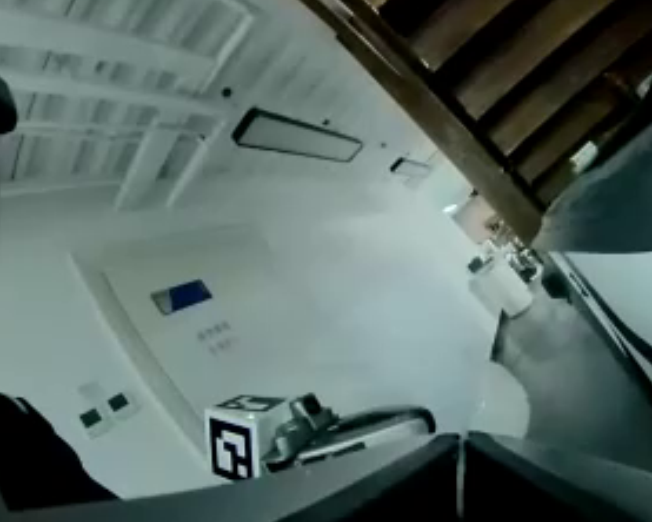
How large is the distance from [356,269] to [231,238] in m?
1.035

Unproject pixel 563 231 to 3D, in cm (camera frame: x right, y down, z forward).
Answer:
(39.4, -5.2, 50.4)

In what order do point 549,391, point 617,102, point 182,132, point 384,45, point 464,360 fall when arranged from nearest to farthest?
1. point 384,45
2. point 617,102
3. point 182,132
4. point 549,391
5. point 464,360

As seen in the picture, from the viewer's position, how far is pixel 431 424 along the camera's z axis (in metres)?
0.243

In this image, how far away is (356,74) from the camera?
97.13 inches

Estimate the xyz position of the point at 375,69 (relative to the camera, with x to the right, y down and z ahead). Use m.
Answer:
(0.187, -0.908, 1.577)

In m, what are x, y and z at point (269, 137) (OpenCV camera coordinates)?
(-0.327, -0.664, 1.973)

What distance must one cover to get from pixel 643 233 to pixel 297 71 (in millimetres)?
2197

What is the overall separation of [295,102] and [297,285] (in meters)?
1.210

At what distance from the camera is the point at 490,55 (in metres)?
1.092

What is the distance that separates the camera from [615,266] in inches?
14.62

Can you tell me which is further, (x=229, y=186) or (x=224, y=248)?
(x=229, y=186)

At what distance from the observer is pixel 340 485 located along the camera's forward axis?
7.5cm

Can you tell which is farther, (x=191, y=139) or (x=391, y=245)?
(x=391, y=245)

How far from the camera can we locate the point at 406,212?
4.412 meters

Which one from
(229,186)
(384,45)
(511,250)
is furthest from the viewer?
(511,250)

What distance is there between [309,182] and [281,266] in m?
1.248

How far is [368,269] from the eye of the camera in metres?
2.960

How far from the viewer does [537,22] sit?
0.983 metres

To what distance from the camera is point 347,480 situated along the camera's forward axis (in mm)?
78

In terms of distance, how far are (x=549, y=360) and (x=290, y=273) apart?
2.042 m

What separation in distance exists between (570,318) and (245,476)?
3.159 meters

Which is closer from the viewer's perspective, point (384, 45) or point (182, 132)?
point (384, 45)
